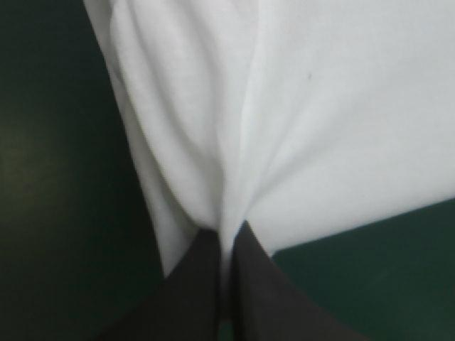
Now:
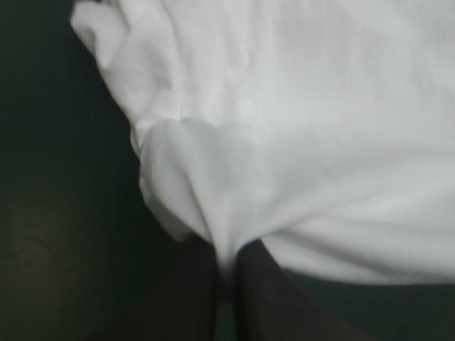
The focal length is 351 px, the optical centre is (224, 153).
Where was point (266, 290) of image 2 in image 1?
on the gripper
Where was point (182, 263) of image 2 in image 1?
on the gripper
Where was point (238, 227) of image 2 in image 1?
moved
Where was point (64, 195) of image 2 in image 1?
out of view
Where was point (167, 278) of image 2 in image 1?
on the gripper
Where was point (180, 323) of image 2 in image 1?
on the gripper
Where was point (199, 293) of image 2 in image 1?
on the gripper
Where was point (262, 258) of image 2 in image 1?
on the gripper
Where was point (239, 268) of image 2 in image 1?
on the gripper
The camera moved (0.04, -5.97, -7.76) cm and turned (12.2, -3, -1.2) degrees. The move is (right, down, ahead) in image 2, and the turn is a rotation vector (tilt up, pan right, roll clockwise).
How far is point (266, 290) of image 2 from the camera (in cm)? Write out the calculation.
In image 1: it moves with the camera, so can't triangulate
Depth by eye ≈ 7.5 cm
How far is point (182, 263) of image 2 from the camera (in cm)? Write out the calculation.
In image 1: it moves with the camera, so can't triangulate
Depth by eye ≈ 8.8 cm
